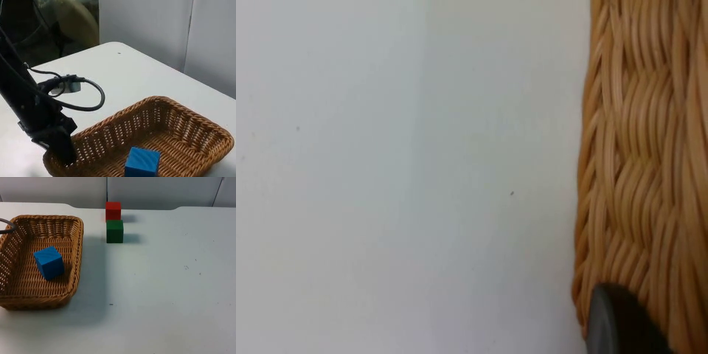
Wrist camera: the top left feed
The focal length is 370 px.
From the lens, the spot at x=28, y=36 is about 274.5 centimeters away.
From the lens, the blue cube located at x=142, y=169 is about 57.7 centimeters away.
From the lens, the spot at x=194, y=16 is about 97.2 centimeters away.
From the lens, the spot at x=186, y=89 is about 92.1 centimeters away.
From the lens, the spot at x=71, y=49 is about 194.1 centimeters away.
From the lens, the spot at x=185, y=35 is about 101.8 centimeters away.
